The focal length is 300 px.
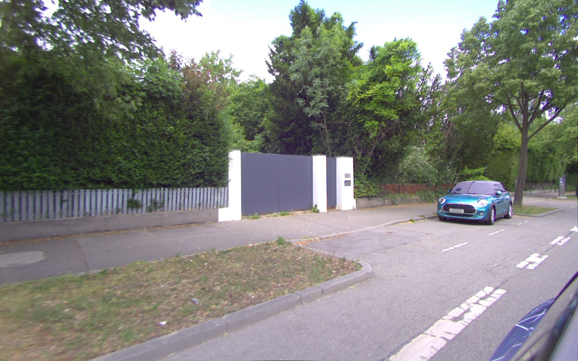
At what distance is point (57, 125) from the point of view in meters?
6.06

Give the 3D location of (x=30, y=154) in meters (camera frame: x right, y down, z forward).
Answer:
(-4.89, -0.41, 5.73)

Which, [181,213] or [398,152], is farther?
[398,152]

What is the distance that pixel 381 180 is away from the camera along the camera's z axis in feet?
47.4

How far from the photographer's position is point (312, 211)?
11175 mm

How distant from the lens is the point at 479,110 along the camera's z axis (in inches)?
633

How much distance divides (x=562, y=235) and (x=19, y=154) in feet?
41.7

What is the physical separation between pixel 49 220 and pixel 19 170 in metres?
1.09

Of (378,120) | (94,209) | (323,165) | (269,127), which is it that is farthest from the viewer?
(269,127)

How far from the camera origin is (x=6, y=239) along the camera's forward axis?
568 cm

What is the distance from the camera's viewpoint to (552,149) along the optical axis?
97.1 ft

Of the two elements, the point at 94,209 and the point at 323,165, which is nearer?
the point at 94,209

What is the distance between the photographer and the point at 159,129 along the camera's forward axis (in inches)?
290

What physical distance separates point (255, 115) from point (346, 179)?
7.53 meters

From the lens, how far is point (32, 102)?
5.85 m

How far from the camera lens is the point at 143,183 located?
7.33 m

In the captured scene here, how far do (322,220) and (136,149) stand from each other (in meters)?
5.63

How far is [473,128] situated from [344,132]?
8.60 m

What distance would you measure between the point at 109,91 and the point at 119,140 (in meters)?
1.31

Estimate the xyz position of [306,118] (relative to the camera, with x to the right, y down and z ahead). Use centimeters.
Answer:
(105, -272, 1434)

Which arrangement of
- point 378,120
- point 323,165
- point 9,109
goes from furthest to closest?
point 378,120
point 323,165
point 9,109

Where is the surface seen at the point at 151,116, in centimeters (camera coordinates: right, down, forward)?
(-324, -142, 725)

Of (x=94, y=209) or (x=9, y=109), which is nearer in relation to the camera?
(x=9, y=109)
